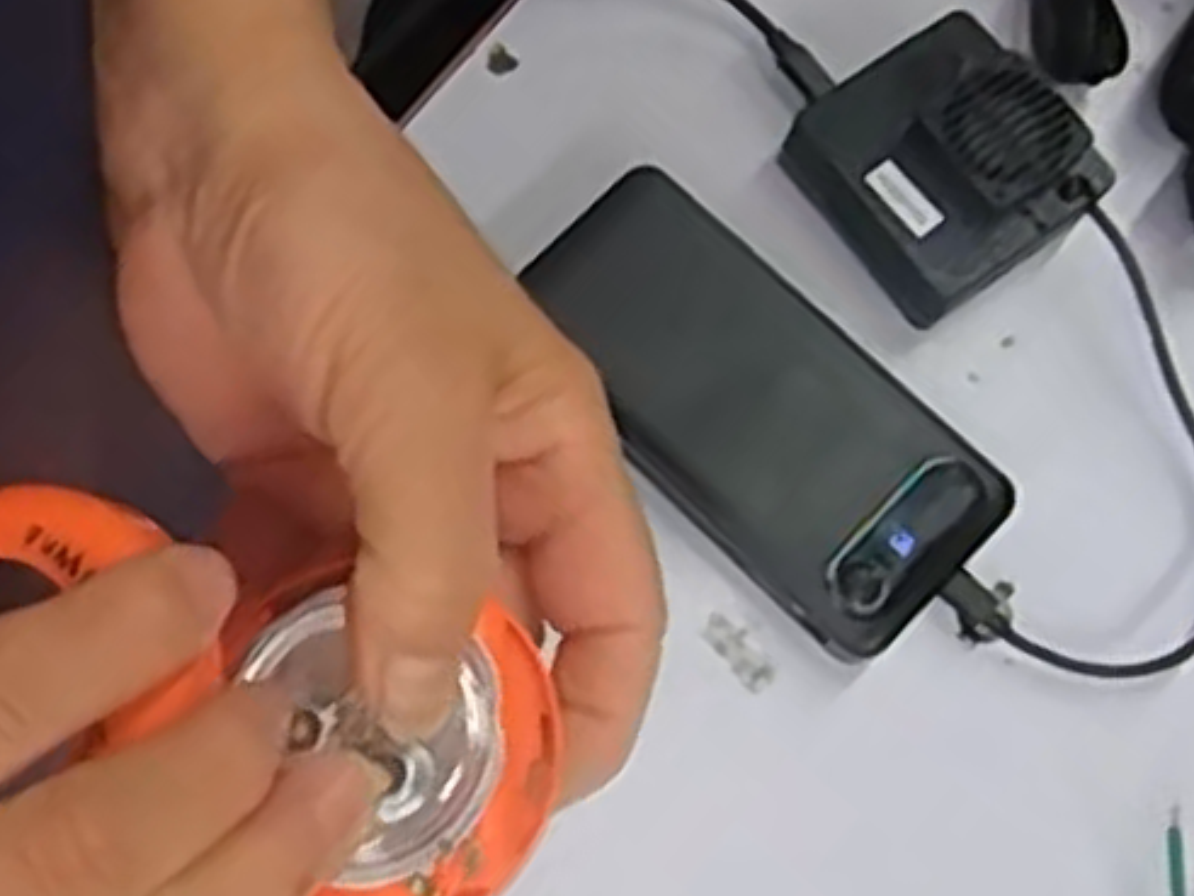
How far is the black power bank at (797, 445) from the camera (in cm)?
48.2
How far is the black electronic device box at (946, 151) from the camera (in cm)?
49.5
